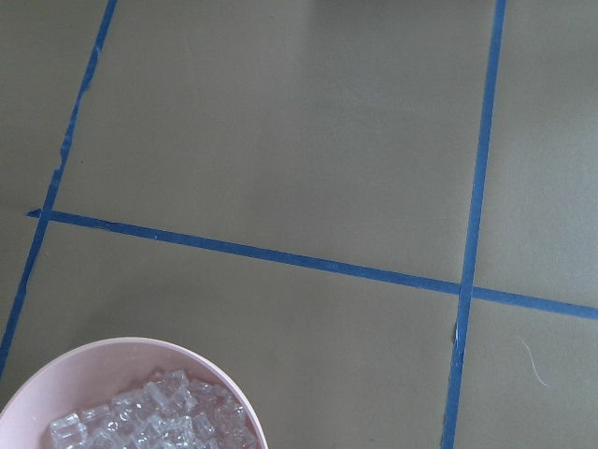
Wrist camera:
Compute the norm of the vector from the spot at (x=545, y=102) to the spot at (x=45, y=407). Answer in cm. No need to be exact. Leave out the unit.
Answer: 50
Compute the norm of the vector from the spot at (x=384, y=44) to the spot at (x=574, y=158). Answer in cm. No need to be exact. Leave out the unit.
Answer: 21
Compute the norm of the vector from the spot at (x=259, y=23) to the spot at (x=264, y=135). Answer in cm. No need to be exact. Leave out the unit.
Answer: 12
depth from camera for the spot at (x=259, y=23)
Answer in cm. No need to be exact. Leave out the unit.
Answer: 45
